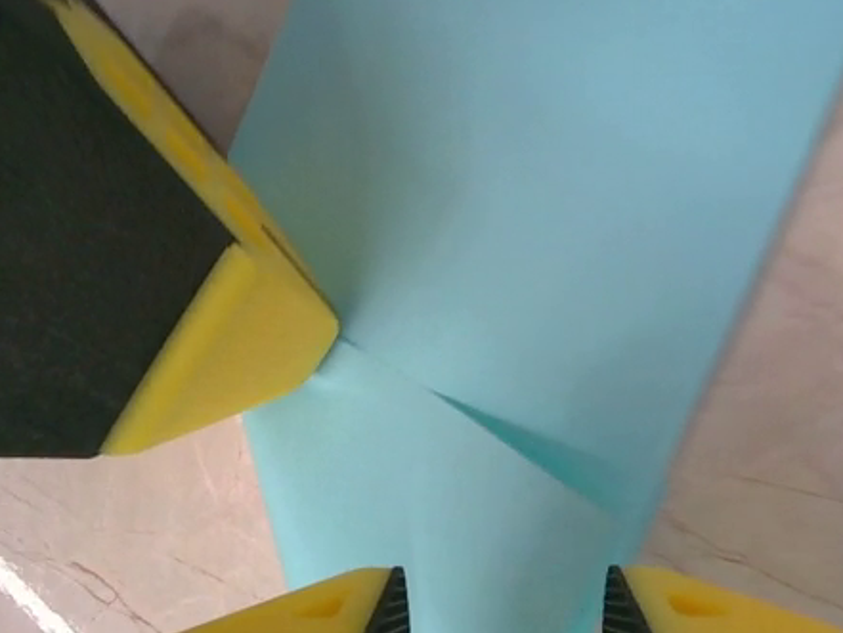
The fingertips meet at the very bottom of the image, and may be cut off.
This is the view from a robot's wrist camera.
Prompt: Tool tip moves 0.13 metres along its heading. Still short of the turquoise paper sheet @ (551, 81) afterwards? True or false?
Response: false

